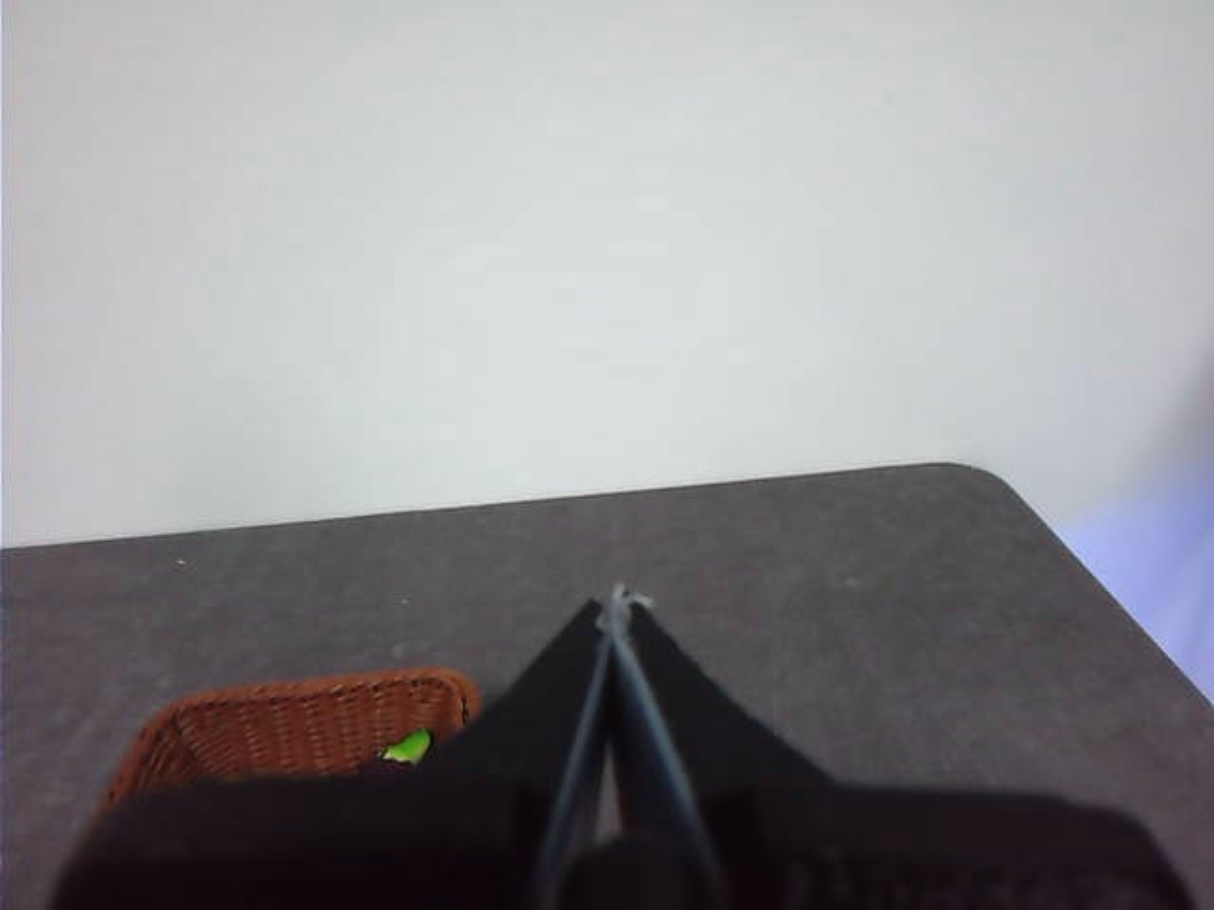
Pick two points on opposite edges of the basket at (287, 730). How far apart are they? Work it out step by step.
True size ~ 19.7 cm
Edge pixels: (126, 753), (481, 703)
Size in pixels = sqrt((481 - 126)**2 + (753 - 703)**2) = 359 px
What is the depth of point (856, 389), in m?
0.783
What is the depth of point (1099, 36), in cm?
65.7
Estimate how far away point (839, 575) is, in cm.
69.4
